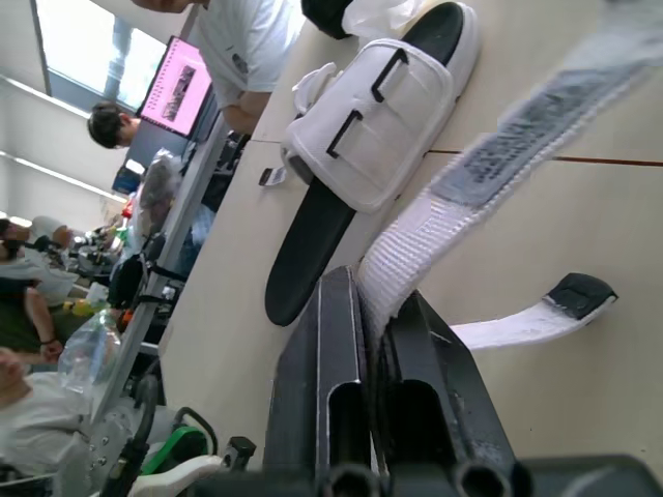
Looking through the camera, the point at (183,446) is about 0.268 m away.
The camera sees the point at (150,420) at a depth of 0.218 m.
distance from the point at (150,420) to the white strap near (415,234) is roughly 0.208 m
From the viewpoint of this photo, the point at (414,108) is 0.261 m away.
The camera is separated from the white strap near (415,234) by 0.073 m.
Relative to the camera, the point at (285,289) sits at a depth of 0.325 m.
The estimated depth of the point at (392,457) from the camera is 0.064 m.
